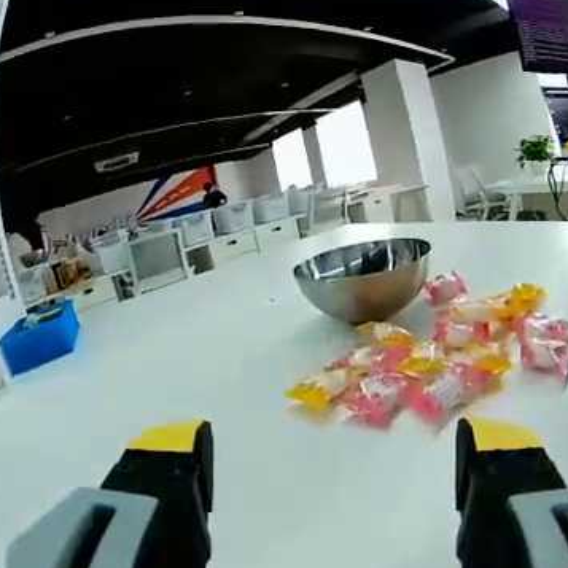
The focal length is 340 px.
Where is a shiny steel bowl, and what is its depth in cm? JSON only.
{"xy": [357, 282], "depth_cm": 38.5}
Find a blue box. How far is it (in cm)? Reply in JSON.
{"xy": [59, 336], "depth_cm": 54.9}
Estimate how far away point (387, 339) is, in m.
0.357
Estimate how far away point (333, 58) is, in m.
3.859
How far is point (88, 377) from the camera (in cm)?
43.2
